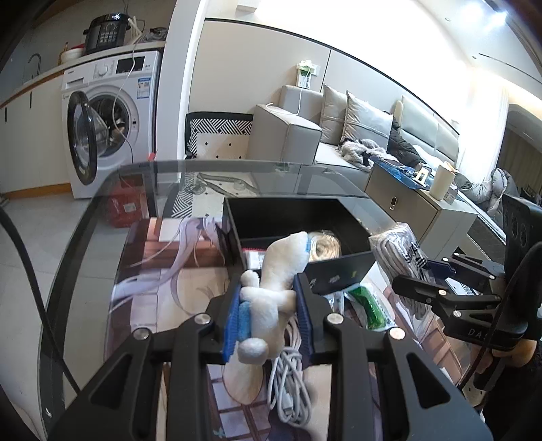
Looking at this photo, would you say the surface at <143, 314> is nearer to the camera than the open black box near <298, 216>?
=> Yep.
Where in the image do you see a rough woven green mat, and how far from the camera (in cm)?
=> Not in this picture.
